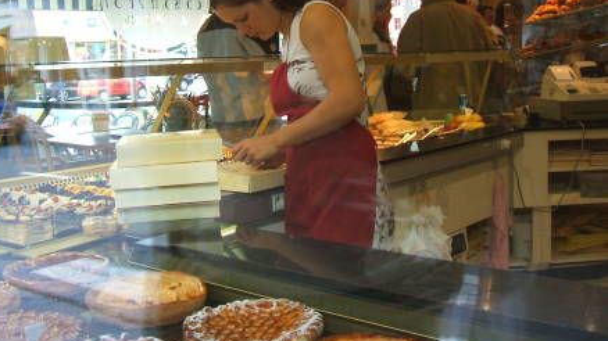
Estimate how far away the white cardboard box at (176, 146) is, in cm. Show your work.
Edges: (115, 151), (223, 144)
True size ≈ 20.3 cm
Size in the image = √((223 - 115)² + (151 - 144)²) = 108 px
Focal length ≈ 720 px
Distance from the camera = focal length · true size / size in the image = 720 · 20.3 / 108 = 135.3 cm
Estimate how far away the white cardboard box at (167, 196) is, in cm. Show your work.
Edges: (114, 200), (220, 192)
True size ≈ 20.4 cm
Size in the image = √((220 - 114)² + (200 - 192)²) = 106 px
Distance from the camera = focal length · true size / size in the image = 720 · 20.4 / 106 = 138.6 cm
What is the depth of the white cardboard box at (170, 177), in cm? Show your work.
Edges: (109, 177), (218, 173)
True size ≈ 20.5 cm
Size in the image = √((218 - 109)² + (177 - 173)²) = 109 px
Distance from the camera = focal length · true size / size in the image = 720 · 20.5 / 109 = 135.4 cm
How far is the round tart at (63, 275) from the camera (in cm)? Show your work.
Edges: (2, 274), (107, 274)
True size ≈ 18.3 cm
Size in the image = 107 - 2 = 105 px
Distance from the camera = focal length · true size / size in the image = 720 · 18.3 / 105 = 125.5 cm
